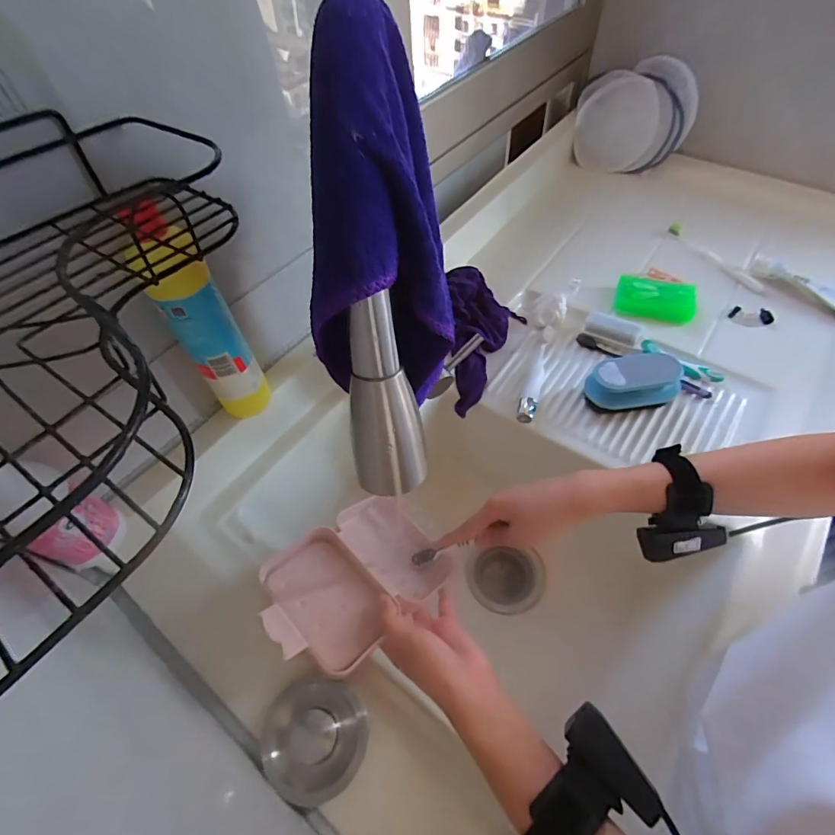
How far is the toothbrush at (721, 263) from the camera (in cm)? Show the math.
Edge pixels: (669, 226), (763, 293)
Real span parallel to the image plane: about 18.5 cm
Apparent span = sqrt((763 - 669)^2 + (293 - 226)^2) = 115 px
Focal length: about 450 px
Distance = focal length * real span / apparent span = 450 * 18.5 / 115 = 72.4 cm
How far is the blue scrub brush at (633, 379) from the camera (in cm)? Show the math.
Edge pixels: (583, 388), (682, 374)
Real span parallel to the image plane: about 12.5 cm
Apparent span = sqrt((682 - 583)^2 + (388 - 374)^2) = 100 px
Distance = focal length * real span / apparent span = 450 * 12.5 / 100 = 56.2 cm
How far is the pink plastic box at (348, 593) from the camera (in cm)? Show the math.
Edge pixels: (283, 658), (422, 531)
Real span parallel to the image plane: about 18.0 cm
Apparent span = sqrt((422 - 283)^2 + (658 - 531)^2) = 188 px
Distance = focal length * real span / apparent span = 450 * 18.0 / 188 = 43.1 cm
